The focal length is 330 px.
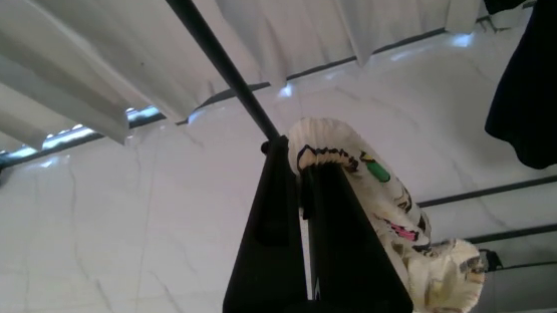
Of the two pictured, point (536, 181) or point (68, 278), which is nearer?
point (536, 181)

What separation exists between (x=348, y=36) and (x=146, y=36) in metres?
0.82

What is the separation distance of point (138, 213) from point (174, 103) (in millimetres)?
547

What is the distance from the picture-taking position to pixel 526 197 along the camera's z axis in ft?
3.36

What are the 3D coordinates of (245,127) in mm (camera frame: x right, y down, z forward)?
(-154, -132, 1515)

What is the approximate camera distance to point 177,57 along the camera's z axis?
4.653 ft

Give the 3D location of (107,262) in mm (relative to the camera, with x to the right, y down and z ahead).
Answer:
(-775, 482, 1457)

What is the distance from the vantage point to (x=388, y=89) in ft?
4.42

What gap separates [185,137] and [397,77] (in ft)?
3.34

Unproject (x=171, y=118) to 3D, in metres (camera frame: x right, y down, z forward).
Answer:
(-0.533, -0.186, 1.606)

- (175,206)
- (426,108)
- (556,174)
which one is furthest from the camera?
(175,206)

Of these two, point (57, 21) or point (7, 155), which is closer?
point (57, 21)

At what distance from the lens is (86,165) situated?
1.77 m

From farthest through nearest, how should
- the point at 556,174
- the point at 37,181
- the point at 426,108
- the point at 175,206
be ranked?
the point at 37,181
the point at 175,206
the point at 426,108
the point at 556,174

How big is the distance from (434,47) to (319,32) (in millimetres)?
474

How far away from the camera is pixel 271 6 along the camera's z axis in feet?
4.07

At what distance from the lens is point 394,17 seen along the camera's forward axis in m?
1.32

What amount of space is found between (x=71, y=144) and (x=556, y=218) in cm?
222.4

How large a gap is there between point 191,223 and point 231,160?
1.065ft

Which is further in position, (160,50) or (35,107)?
(35,107)

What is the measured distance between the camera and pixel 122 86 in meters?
1.52

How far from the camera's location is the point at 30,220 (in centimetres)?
174.9

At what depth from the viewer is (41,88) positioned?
55.51 inches
